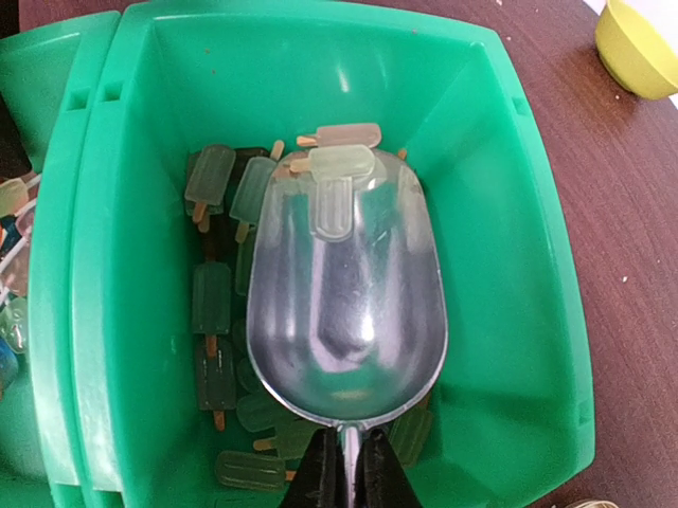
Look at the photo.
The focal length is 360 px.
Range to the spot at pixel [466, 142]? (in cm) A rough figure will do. Depth: 12 cm.
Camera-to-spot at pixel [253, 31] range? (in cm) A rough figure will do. Close to 9 cm.
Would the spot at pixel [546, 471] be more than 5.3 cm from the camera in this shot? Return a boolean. true
